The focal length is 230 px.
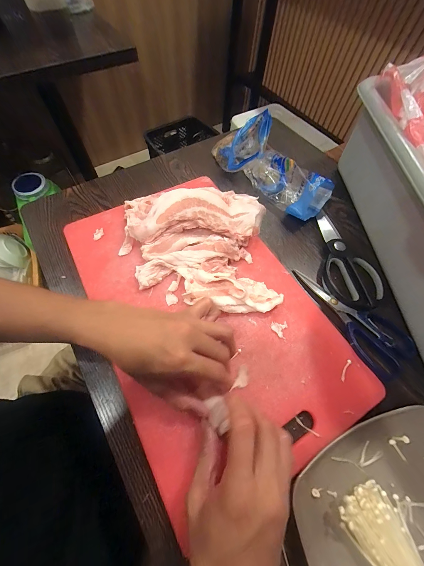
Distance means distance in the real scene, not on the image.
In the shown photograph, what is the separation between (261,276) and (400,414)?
0.223m

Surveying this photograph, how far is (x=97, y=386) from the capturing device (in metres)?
0.284

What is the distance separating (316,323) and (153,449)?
0.815ft

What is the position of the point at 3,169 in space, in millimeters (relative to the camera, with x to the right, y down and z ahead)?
(-895, -491, 958)

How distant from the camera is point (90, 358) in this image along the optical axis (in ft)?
0.976

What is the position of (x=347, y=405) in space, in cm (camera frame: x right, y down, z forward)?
(15.8, 14.1, 28.2)

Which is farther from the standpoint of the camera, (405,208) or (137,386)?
(405,208)

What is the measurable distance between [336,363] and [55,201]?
1.605 feet

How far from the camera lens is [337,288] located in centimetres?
35.1

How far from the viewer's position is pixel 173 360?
0.682 feet

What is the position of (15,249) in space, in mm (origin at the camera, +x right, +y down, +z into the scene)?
(-820, -146, 947)

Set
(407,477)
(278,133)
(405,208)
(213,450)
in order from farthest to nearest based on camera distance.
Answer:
1. (278,133)
2. (405,208)
3. (407,477)
4. (213,450)

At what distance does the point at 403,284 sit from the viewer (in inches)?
12.77

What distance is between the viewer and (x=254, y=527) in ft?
0.562

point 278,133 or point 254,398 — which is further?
point 278,133

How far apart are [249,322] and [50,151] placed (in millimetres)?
1158

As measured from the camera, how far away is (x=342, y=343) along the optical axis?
12.27 inches

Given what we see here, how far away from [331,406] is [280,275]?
0.576 feet

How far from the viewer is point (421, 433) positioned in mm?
272

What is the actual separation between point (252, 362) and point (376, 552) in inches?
7.23

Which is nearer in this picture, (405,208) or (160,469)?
(160,469)

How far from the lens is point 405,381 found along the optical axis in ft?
0.991

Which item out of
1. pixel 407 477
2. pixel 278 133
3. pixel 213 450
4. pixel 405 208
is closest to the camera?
pixel 213 450
